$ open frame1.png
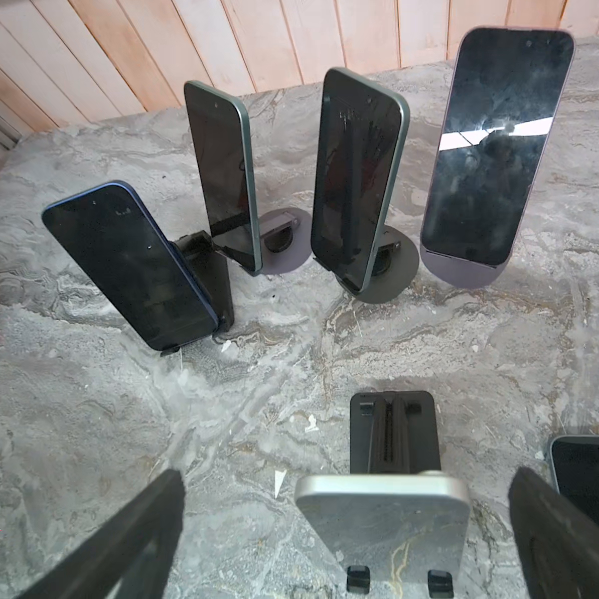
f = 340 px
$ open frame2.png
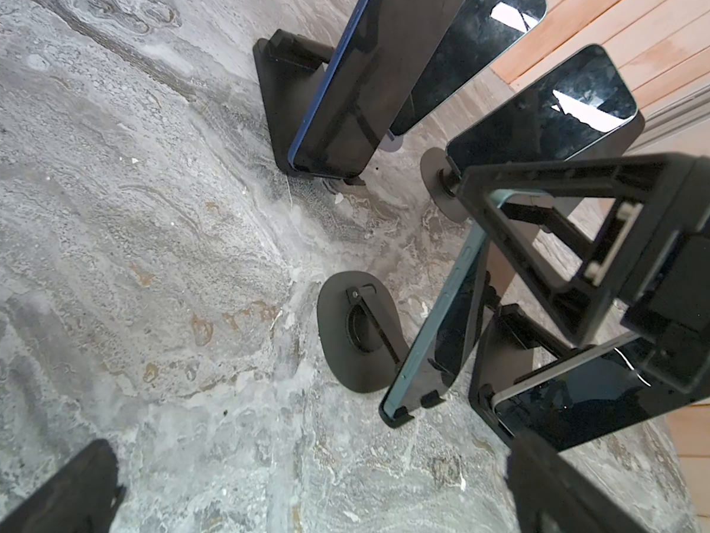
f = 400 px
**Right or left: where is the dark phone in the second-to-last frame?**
left

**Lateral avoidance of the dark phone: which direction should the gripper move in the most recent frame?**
left

